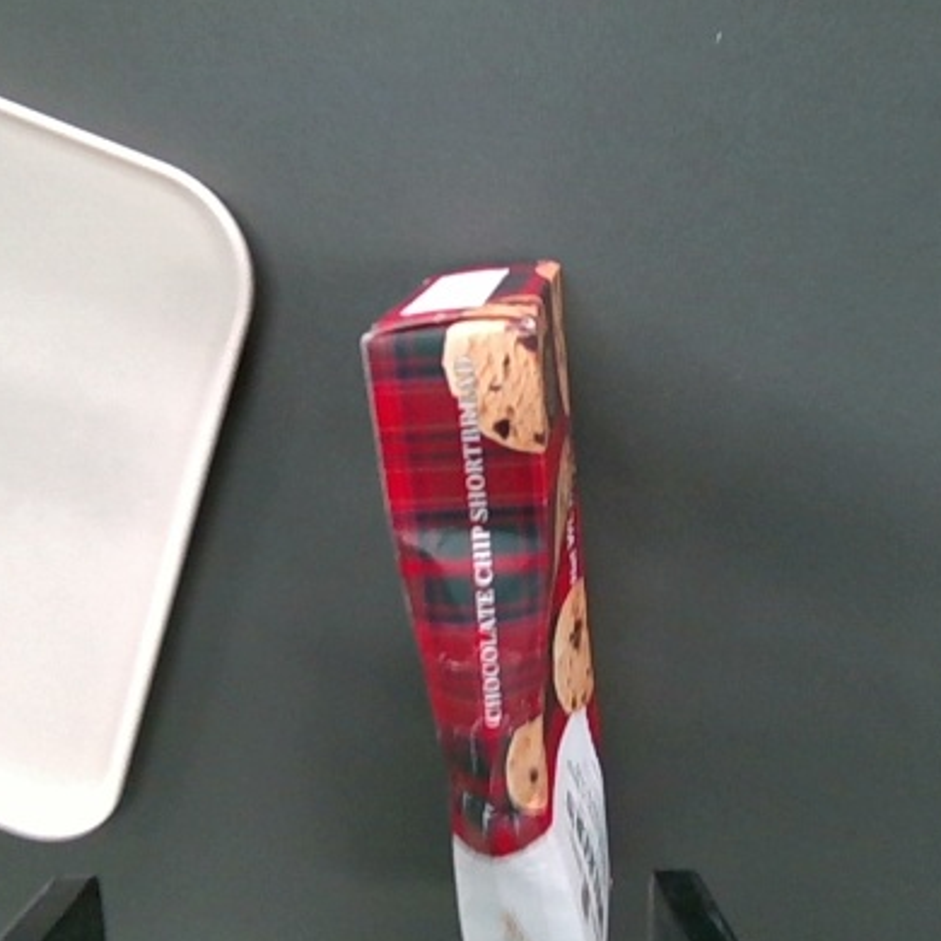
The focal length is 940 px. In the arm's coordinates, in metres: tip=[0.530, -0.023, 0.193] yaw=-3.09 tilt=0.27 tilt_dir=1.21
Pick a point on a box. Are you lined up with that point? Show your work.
Box: pixel (493, 638)
Spot straight below the gripper: (423, 658)
Gap right in the image ≈ 0.017 m
Gap up in the image ≈ 0.007 m
Image right, in the arm's axes = (cos(yaw), sin(yaw)) = (cos(-3.09), sin(-3.09)) = (-0.999, -0.052)
Image up, in the arm's axes = (-sin(yaw), cos(yaw)) = (0.052, -0.999)
Move = gap right × image right + gap up × image up = 0.017 × (-0.999, -0.052) + 0.007 × (0.052, -0.999) = (-0.017, -0.008) m
Target = tip + move = (0.530, -0.023) + (-0.017, -0.008) = (0.513, -0.031) m
Distance to move = √((-0.017)² + (-0.008)²) = 0.019 m
Lined up (within 0.02 m)? 0.019 < 0.02, so yes
